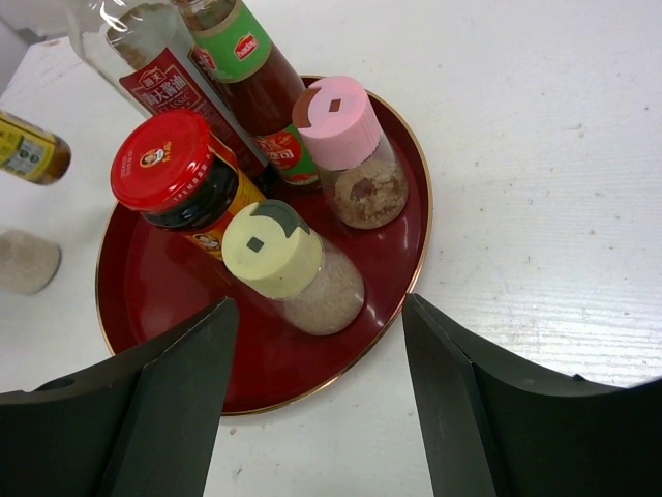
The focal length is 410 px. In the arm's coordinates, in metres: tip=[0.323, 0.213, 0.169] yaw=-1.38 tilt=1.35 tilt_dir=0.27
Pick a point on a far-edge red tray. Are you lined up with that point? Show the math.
Far-edge red tray: at (155, 279)
Going straight down, the gripper lands at: (399, 374)
Gap right in the image ≈ -0.214 m
Gap up in the image ≈ 0.096 m
Image right, in the arm's axes = (cos(yaw), sin(yaw)) = (cos(-1.38), sin(-1.38)) = (0.190, -0.982)
Image up, in the arm's axes = (-sin(yaw), cos(yaw)) = (0.982, 0.190)
Move = gap right · image right + gap up · image up = -0.214 · (0.190, -0.982) + 0.096 · (0.982, 0.190) = (0.054, 0.228) m
Target = tip + move = (0.323, 0.213) + (0.054, 0.228) = (0.377, 0.441) m
Length of the move = √(0.054² + 0.228²) = 0.234 m
Lined up (within 0.02 m)? 0.234 ≥ 0.02, so no
